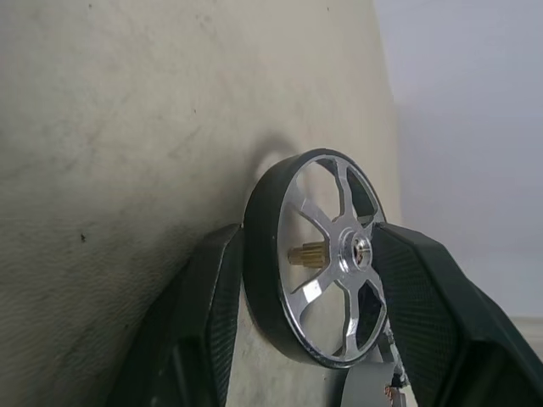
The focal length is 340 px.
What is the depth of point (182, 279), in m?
0.074
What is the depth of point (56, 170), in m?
0.062
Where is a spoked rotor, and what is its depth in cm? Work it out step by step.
Location: (313, 290)
Opposite edges: (311, 151), (317, 362)
Span in the image = √((317 − 311)² + (362 − 151)²) = 211 px
Physical span ≈ 7.4 cm
Distance from the camera = focal length × physical span ÷ span in the image = 340 × 7.4 ÷ 211 = 11.9 cm
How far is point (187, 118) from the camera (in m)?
0.095
